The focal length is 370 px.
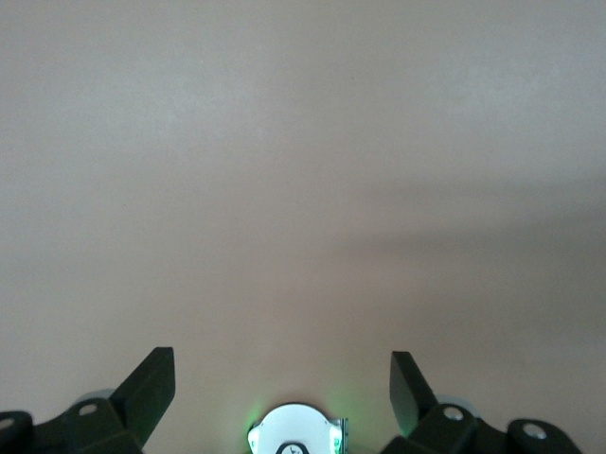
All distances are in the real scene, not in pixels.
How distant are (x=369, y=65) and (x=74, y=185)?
1.733 ft

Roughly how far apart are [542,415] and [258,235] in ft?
2.25

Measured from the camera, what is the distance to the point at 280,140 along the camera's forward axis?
604 mm

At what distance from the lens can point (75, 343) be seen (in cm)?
68.9

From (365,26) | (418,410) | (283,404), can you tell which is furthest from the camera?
(283,404)

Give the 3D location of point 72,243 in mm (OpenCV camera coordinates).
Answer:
(-412, 22, 642)

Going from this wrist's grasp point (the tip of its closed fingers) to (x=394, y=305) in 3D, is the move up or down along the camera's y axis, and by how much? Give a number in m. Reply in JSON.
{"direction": "down", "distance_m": 0.077}

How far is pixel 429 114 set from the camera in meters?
0.60

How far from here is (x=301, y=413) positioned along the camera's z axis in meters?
0.71

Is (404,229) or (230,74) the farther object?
(404,229)

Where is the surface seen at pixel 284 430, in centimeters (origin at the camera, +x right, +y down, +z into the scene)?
(-4.1, 37.8, 68.9)

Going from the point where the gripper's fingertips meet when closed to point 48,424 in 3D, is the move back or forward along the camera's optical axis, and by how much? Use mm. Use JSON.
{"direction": "back", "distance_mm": 59}

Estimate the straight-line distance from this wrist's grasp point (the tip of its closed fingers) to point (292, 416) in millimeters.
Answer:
624

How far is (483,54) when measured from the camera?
1.889 feet

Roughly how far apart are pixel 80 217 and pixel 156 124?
214mm

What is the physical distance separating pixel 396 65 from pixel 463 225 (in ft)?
0.96

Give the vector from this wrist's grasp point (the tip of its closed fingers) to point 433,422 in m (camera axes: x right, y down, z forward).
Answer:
(0.045, -0.010, -0.064)

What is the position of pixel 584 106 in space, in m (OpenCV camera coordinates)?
(0.458, -0.205, 0.597)

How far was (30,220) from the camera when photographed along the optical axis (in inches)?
24.81

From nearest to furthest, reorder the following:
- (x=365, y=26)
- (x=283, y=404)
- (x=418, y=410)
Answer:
(x=418, y=410) → (x=365, y=26) → (x=283, y=404)

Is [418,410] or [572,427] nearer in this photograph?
[418,410]

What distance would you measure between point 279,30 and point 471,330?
24.67 inches

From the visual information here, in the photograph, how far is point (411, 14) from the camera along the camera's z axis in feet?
1.84

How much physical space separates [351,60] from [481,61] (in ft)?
0.68

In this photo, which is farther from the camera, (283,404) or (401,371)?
(283,404)

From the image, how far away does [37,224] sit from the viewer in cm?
63.2

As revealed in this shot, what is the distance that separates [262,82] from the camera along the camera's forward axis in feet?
1.91
